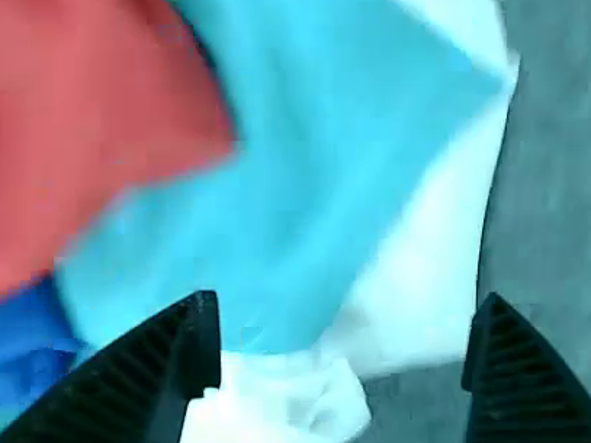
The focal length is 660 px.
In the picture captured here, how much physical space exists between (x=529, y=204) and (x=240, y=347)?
0.362 ft

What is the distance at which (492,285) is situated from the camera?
0.778 feet

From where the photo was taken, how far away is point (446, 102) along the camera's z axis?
0.703ft

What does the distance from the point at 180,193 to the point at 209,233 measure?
1.7cm

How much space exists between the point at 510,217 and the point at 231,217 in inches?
3.70

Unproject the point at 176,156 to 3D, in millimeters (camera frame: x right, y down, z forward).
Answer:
(-39, -21, 212)

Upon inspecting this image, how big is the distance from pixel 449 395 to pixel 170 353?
0.163 metres

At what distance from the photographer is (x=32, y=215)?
21.0 cm

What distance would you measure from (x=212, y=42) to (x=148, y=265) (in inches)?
3.06

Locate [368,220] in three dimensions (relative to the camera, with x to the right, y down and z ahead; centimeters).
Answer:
(2.4, -0.1, 22.4)

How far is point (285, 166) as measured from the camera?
0.722 ft

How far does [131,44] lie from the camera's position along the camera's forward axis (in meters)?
0.199

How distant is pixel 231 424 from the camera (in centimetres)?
24.8

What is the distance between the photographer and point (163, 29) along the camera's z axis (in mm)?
203

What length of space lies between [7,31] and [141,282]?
0.300 feet

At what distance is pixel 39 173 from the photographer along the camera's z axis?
0.206 metres

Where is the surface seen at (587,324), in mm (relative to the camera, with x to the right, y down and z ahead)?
(102, 36, 243)

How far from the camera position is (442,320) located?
23.9 cm

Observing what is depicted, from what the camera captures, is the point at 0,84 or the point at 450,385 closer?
the point at 0,84
